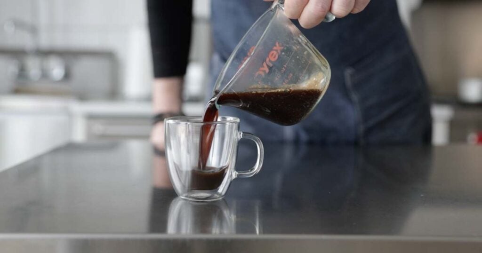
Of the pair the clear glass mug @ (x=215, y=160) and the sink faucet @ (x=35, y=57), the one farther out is the sink faucet.
